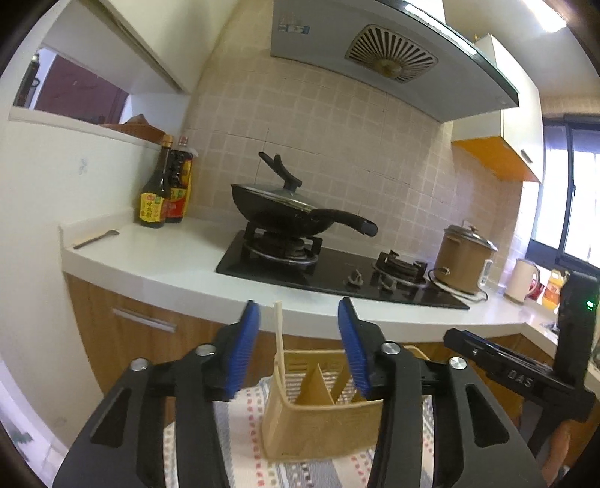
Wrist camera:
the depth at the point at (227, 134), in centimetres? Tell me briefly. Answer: Seen from the camera, the point at (227, 134) lies at a depth of 80.0 cm.
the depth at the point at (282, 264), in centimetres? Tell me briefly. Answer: Seen from the camera, the point at (282, 264) lies at a depth of 55.5 cm.
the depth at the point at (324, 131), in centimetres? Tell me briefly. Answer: Seen from the camera, the point at (324, 131) lies at a depth of 84.6 cm.
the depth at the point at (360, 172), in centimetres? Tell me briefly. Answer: Seen from the camera, the point at (360, 172) lies at a depth of 90.9 cm.
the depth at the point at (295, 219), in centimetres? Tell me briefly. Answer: Seen from the camera, the point at (295, 219) lies at a depth of 52.0 cm.
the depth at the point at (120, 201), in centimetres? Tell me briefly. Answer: Seen from the camera, the point at (120, 201) lies at a depth of 48.7 cm.
